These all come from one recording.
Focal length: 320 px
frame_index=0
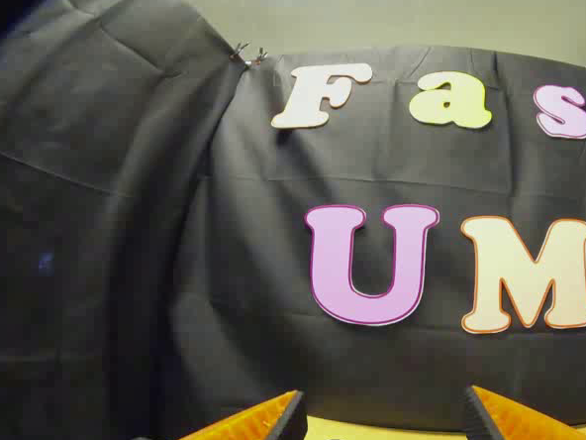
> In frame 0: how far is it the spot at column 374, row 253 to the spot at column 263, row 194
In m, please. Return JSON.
{"answer_m": 0.34}
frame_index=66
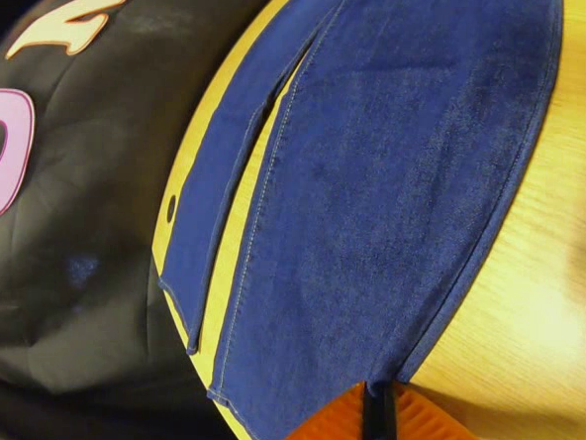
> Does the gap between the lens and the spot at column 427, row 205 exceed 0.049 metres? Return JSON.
{"answer": true}
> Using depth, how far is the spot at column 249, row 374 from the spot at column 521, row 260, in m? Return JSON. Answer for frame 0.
{"answer_m": 0.73}
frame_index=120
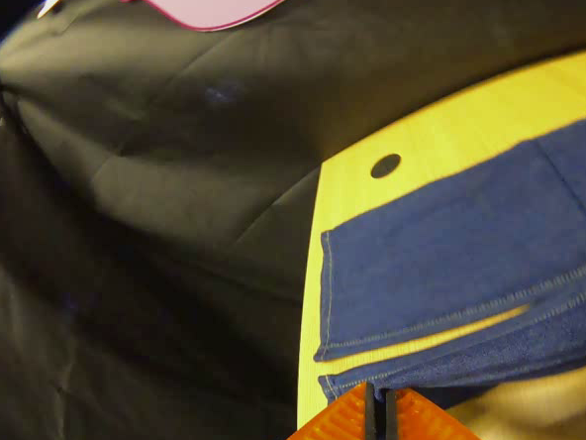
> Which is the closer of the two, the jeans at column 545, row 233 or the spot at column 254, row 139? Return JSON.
{"answer": "jeans at column 545, row 233"}
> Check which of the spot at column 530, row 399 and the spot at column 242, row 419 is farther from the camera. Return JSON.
{"answer": "spot at column 242, row 419"}
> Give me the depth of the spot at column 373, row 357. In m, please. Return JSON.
{"answer_m": 0.26}
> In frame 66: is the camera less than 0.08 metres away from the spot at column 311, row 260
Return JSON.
{"answer": false}
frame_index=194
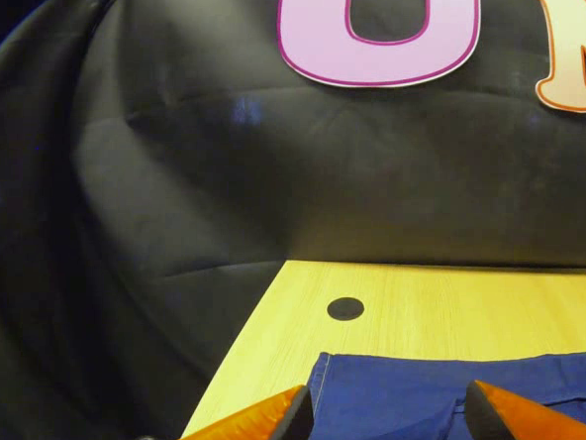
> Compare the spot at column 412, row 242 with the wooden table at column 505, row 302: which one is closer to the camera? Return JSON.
{"answer": "wooden table at column 505, row 302"}
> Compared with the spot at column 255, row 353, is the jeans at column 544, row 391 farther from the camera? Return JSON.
{"answer": false}
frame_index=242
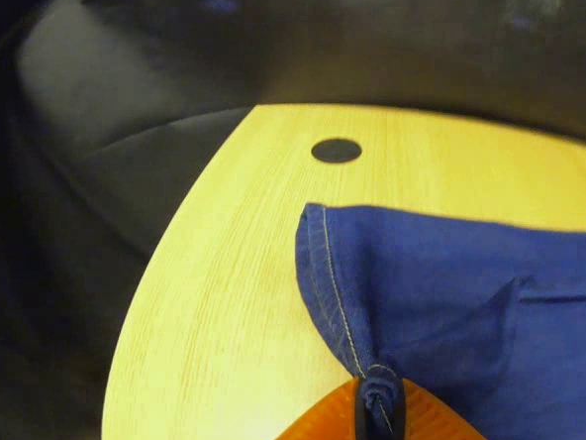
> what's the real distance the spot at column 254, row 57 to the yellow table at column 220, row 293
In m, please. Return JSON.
{"answer_m": 0.31}
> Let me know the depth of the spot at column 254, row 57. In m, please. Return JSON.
{"answer_m": 0.34}
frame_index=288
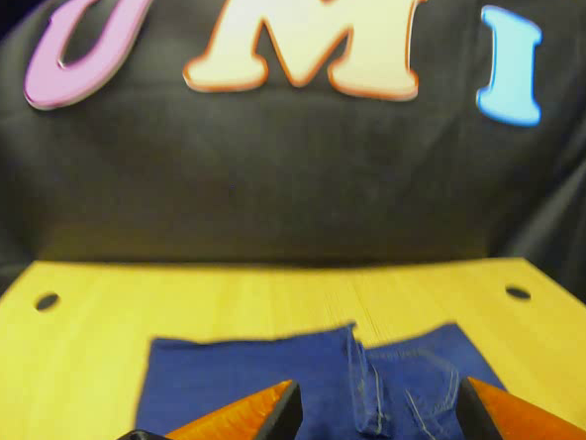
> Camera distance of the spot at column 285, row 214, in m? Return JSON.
{"answer_m": 0.50}
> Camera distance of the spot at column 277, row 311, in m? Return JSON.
{"answer_m": 0.42}
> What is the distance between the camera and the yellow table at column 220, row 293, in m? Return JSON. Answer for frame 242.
{"answer_m": 0.21}
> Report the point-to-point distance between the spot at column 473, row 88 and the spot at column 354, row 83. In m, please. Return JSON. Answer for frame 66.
{"answer_m": 0.08}
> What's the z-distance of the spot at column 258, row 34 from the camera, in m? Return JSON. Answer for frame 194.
{"answer_m": 0.38}
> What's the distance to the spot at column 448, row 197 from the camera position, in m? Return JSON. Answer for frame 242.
{"answer_m": 0.26}
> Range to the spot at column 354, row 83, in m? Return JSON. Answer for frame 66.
{"answer_m": 0.17}
